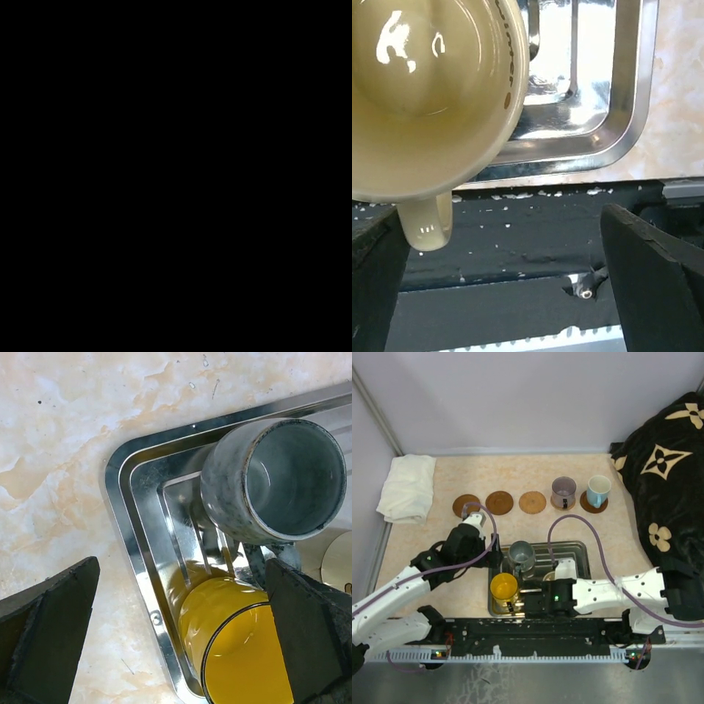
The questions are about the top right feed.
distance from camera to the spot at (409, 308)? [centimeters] Around 23.0 cm.
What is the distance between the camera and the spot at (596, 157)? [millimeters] I'd say 211 mm.
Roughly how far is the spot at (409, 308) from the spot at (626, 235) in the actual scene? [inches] 6.6 in
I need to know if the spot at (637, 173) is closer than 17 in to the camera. yep
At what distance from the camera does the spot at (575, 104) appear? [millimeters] It's 206 mm away.
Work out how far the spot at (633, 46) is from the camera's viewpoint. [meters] I'd say 0.196 m.
